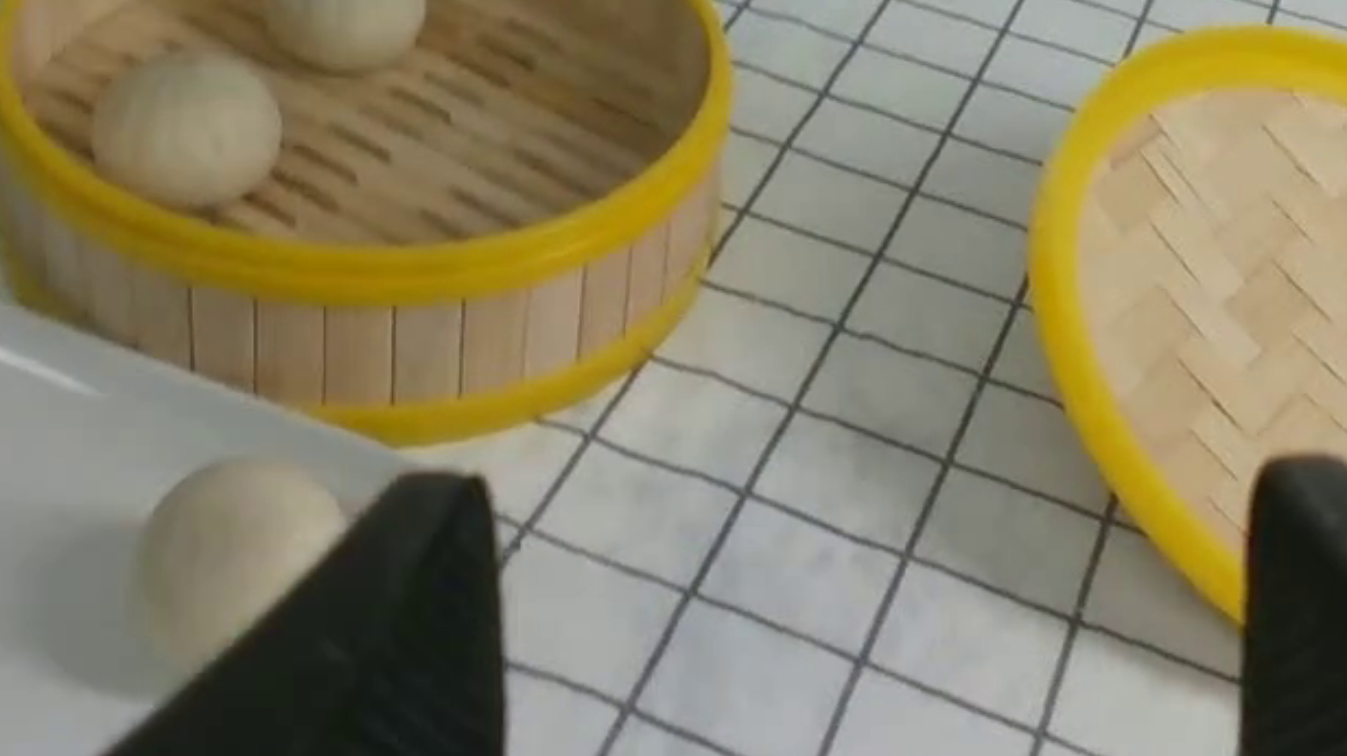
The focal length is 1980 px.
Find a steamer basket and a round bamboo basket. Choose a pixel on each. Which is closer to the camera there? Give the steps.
Steamer basket: at (1345, 282), depth: about 60.2 cm
Round bamboo basket: at (451, 272), depth: about 52.8 cm
Depths: 52.8 < 60.2
Answer: round bamboo basket
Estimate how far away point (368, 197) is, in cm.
59.7
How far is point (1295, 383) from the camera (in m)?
0.580
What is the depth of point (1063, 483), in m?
0.575
